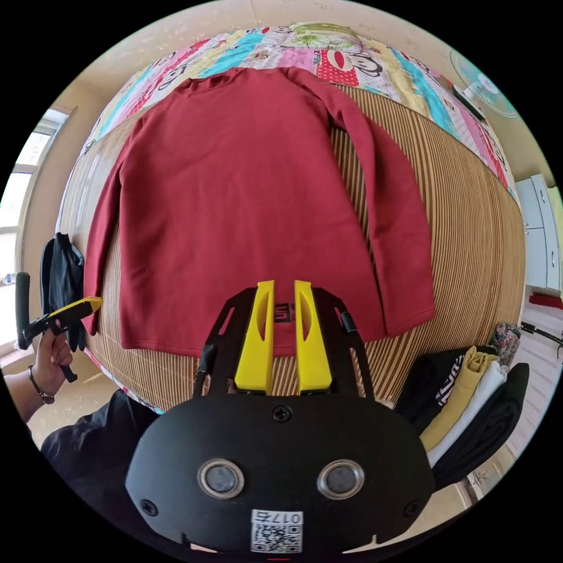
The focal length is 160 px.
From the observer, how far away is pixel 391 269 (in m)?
0.224

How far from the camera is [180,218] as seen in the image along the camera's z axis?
0.838ft

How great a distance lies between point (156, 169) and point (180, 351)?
1.218ft

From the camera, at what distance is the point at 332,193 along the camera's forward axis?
0.225m

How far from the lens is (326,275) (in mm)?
235

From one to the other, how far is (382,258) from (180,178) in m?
0.388

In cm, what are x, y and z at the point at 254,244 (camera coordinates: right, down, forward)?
(-3.7, -6.3, 24.4)

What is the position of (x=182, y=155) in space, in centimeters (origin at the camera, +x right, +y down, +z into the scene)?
(-19.0, -25.8, 23.0)

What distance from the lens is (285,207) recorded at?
0.773 feet

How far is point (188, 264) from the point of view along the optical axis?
10.14 inches

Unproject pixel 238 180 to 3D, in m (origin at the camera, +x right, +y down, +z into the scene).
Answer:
(-0.066, -0.176, 0.237)

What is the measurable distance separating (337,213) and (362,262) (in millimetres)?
84

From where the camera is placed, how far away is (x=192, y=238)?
0.255m

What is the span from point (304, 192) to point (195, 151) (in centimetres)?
23.2

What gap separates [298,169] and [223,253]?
0.606 ft

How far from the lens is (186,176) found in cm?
24.3

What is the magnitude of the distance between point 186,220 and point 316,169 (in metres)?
0.238

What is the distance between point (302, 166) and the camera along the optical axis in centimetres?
22.6
